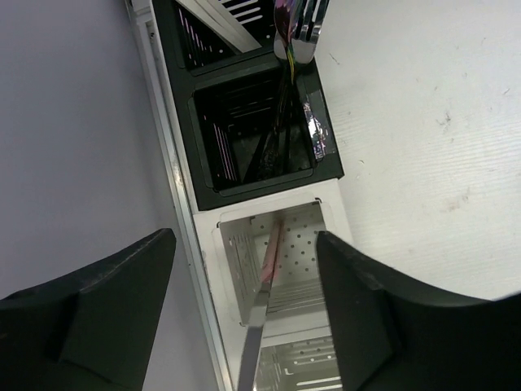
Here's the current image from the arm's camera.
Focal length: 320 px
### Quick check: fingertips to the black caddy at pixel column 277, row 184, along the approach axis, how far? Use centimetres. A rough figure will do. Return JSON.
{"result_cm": 7}

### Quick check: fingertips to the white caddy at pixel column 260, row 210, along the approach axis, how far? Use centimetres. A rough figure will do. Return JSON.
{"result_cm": 6}

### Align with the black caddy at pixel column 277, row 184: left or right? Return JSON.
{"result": "right"}

